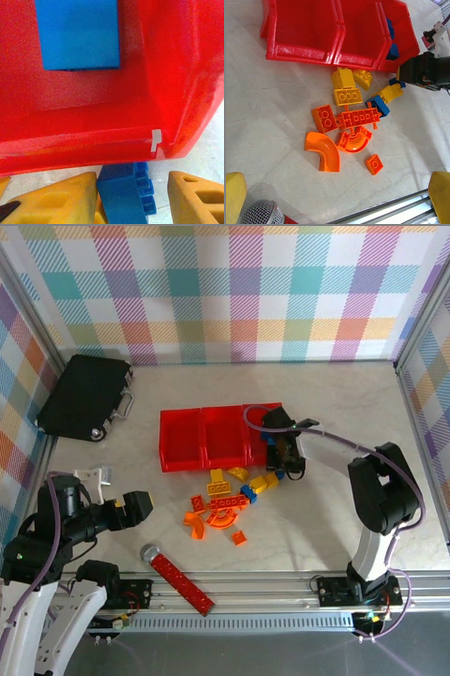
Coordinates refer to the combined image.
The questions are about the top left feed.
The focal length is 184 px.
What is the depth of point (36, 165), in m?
0.080
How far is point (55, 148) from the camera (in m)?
0.072
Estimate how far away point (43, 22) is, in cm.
6.9
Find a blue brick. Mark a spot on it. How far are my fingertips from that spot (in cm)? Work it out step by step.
Where the fingertips would meet: pixel (132, 181), depth ≈ 9.3 cm
Blue brick: pixel (124, 196), depth ≈ 8.9 cm
Forward = object depth − fingertip depth = 8.9 − 9.3 = -0.4 cm
Right of the fingertips ≈ -0.4 cm
Down from the fingertips ≈ 0.5 cm
Total distance = √(forward² + right² + down²) = √((-0.4)² + (-0.4)² + 0.5²) = 0.8 cm
